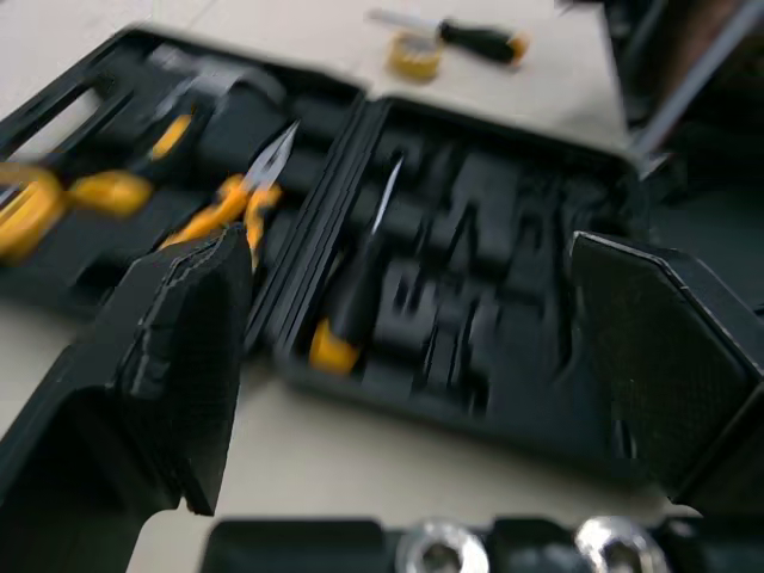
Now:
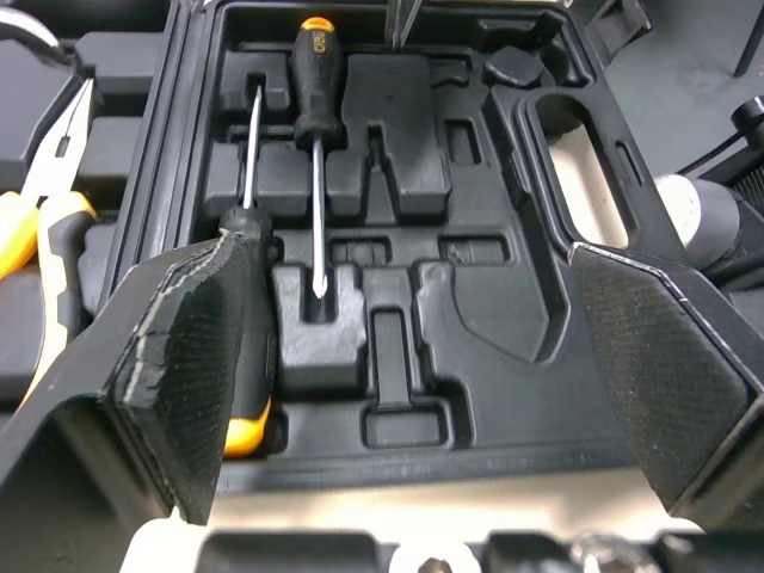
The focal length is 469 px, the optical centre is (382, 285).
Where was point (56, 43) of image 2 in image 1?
[279, 100]
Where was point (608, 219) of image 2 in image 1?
hidden
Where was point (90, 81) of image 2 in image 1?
[294, 126]
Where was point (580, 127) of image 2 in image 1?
hidden
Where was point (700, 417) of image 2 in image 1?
on the gripper
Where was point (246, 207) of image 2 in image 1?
[375, 230]
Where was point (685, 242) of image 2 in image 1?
hidden
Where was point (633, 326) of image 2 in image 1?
on the gripper
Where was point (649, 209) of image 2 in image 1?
hidden
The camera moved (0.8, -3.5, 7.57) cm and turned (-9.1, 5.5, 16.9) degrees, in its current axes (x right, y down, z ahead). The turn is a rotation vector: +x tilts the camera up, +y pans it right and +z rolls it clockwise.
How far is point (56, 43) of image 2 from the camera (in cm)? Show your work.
In image 1: (279, 100)
Lens distortion: small
Without the rotation = (279, 100) rotated by (9.1, -5.5, -16.9) degrees = (154, 51)
Disparity in x = 154 - 56 = 98 px
Pixels from centre = 154 - 382 = -228 px
Depth = (focal length * move right - pixels from centre * move ahead) / disparity = (469 * 0.8 - (-228) * 7.57) / 98 = (375.2 - (-1725.96)) / 98 = 2101.16 / 98 = 21.4 cm
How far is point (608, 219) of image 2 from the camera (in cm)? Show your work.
In image 1: hidden, so can't triangulate
Depth by eye ~ 20.6 cm
